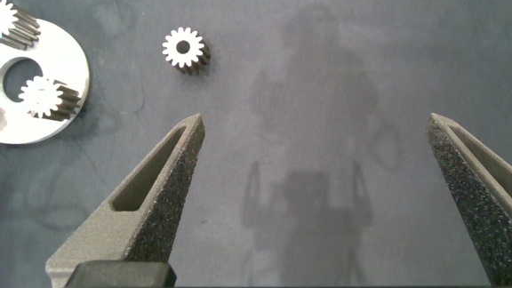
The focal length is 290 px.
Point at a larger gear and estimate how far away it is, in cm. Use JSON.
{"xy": [19, 23], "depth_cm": 29.3}
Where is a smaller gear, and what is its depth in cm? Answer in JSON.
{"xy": [187, 52], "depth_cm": 30.0}
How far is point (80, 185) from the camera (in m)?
0.302
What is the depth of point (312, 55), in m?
0.314
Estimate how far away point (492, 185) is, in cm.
8.5
